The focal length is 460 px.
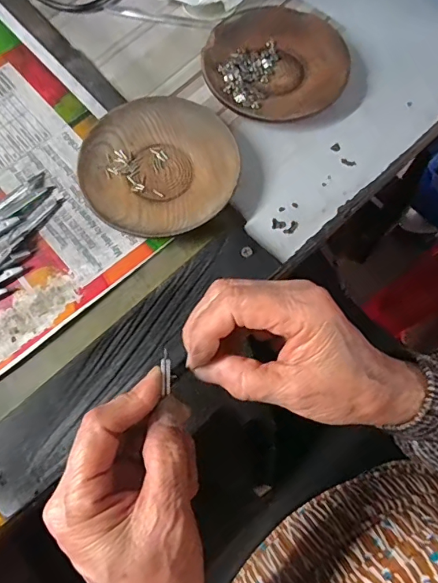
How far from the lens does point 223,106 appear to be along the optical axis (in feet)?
1.180

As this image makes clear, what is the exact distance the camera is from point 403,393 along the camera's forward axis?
0.252 metres

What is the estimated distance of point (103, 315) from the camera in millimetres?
311

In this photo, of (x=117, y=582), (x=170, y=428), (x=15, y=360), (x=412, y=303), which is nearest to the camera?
(x=117, y=582)

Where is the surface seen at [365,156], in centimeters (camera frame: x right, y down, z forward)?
(11.4, -10.5, 35.7)

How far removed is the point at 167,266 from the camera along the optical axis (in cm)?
32.2

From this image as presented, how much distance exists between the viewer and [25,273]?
32.1 cm

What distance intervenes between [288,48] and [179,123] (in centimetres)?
12.1

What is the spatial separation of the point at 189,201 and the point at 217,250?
44 millimetres

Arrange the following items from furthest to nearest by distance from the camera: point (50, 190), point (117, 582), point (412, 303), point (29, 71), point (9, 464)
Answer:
point (412, 303) → point (29, 71) → point (50, 190) → point (9, 464) → point (117, 582)

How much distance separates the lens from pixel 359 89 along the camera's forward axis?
1.237ft

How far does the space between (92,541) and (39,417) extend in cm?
9.9

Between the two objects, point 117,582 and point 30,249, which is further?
point 30,249

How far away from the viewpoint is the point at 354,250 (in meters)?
1.013

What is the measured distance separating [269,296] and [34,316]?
0.171m

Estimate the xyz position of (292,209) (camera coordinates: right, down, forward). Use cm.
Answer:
(5.4, -6.1, 34.1)

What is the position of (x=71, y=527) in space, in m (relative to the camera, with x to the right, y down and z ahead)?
(-0.065, 0.104, 0.201)

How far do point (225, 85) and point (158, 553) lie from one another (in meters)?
0.327

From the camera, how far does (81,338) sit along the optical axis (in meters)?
0.304

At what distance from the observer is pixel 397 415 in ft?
0.840

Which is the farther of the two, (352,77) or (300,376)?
(352,77)

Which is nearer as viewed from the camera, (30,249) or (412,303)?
(30,249)

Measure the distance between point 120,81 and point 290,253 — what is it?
0.206 meters
